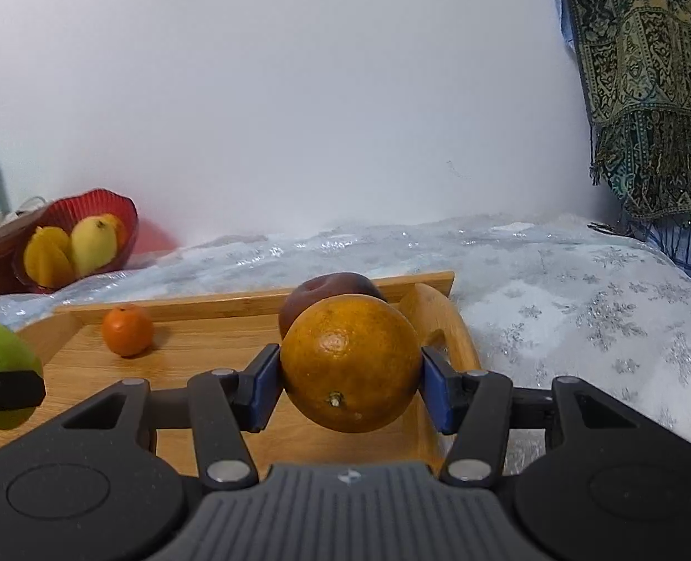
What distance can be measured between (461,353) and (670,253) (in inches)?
18.62

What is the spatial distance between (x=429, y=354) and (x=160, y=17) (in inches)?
26.24

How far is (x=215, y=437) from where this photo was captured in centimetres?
7.0

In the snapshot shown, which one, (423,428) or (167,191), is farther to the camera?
(167,191)

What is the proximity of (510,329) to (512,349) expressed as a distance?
0.074 feet

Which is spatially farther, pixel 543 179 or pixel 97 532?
pixel 543 179

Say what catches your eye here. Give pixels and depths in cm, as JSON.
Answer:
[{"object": "shiny snowflake cloth", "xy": [605, 321], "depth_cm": 25.1}]

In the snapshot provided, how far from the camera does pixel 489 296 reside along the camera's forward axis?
1.026 feet

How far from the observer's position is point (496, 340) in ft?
0.83

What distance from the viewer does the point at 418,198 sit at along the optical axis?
2.000ft

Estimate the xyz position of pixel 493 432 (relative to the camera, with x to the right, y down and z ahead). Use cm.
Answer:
(2.8, 2.9, 7.1)

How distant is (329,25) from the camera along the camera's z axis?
511mm

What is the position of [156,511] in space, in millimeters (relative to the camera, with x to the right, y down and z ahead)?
(-26, 33, 47)

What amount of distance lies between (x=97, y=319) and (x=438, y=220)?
1.595ft

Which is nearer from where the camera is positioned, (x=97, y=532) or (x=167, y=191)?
(x=97, y=532)

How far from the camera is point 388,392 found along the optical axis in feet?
0.38

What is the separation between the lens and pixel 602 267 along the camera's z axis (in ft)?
1.07

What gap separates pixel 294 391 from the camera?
0.12m
